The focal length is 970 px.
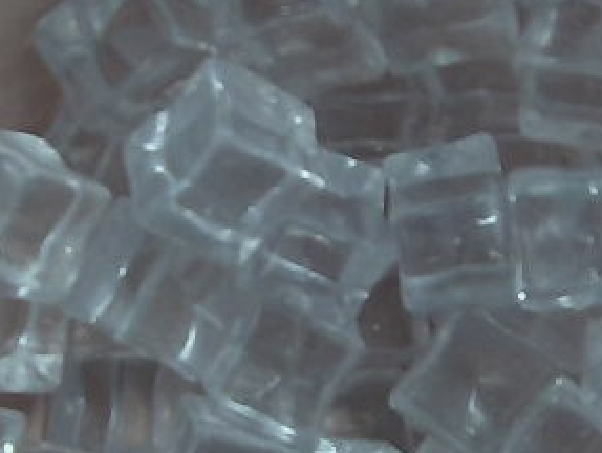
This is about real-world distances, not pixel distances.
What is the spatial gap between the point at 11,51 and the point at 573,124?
0.09 meters

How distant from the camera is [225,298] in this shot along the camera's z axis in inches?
6.37

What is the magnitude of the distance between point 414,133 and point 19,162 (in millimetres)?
64

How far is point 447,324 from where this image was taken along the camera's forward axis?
16.5 cm

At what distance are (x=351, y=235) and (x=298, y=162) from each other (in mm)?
16

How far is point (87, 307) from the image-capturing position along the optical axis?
0.16 m

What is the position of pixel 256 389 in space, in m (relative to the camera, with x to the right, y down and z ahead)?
(-0.008, 0.029, 0.169)

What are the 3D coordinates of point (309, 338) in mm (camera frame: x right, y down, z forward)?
(1, 19, 167)

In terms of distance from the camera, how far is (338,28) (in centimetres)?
14.8

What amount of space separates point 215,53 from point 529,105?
5.0cm

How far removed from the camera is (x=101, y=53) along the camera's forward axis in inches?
5.95

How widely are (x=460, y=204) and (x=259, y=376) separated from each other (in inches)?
1.80

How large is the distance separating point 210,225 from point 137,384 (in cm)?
3.5

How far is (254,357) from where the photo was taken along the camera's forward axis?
167 millimetres

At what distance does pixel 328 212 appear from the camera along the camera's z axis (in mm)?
159

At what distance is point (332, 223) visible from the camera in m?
0.16

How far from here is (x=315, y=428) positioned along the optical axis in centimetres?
17.3

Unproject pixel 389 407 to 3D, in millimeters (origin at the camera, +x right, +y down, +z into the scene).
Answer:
(16, 33, 174)
